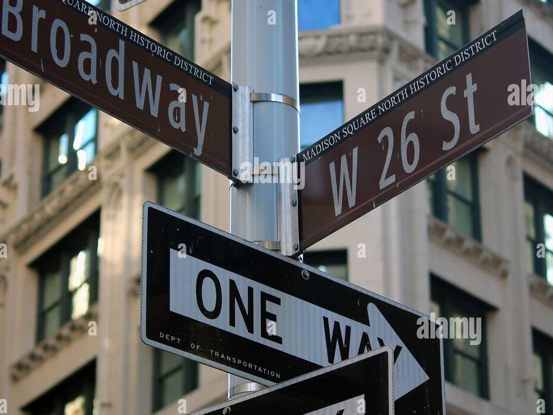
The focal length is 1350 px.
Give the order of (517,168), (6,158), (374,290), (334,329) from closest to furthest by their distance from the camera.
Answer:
1. (334,329)
2. (374,290)
3. (517,168)
4. (6,158)

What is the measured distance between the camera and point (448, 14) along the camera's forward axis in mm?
26556

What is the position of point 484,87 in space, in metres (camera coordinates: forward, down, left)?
(5.63, -0.50, -0.87)

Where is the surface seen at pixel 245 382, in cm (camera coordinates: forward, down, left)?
(548, 71, 13)

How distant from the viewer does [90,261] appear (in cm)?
2828

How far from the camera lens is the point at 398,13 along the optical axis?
81.5 ft

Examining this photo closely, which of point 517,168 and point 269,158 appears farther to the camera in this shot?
point 517,168

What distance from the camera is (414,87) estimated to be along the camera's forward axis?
5835 millimetres

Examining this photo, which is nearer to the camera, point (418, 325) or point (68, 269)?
point (418, 325)

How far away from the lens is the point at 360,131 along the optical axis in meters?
5.92

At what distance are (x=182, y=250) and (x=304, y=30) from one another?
19.6 m

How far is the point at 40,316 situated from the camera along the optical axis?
29.8m

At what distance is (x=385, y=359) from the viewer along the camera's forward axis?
4.64 meters

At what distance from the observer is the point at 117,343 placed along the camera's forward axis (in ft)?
85.8

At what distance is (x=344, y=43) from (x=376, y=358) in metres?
19.7

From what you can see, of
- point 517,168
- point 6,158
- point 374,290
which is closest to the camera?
point 374,290

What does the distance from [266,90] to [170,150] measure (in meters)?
20.4

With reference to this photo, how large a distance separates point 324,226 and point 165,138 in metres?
0.79

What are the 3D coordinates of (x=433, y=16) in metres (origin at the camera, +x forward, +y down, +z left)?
(26.37, -3.74, -3.07)

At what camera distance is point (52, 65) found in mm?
5725

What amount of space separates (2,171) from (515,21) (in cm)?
2752

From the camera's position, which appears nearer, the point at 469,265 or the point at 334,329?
the point at 334,329

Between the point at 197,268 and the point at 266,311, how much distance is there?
344 mm
